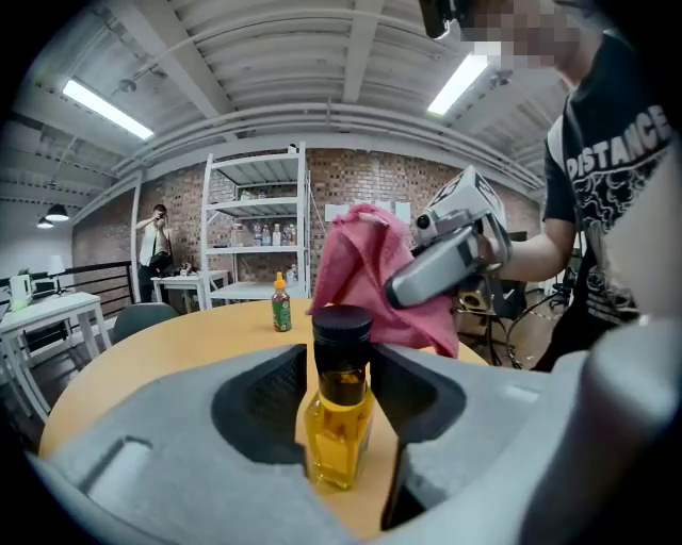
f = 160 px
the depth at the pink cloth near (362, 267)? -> approx. 0.12 m
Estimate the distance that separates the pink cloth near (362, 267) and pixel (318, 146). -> approx. 2.38 m
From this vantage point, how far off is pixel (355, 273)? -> approx. 0.12 m
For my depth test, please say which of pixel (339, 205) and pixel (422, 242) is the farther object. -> pixel (339, 205)
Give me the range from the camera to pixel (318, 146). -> approx. 1.83 m
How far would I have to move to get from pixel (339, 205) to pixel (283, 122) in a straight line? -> approx. 1.28 m
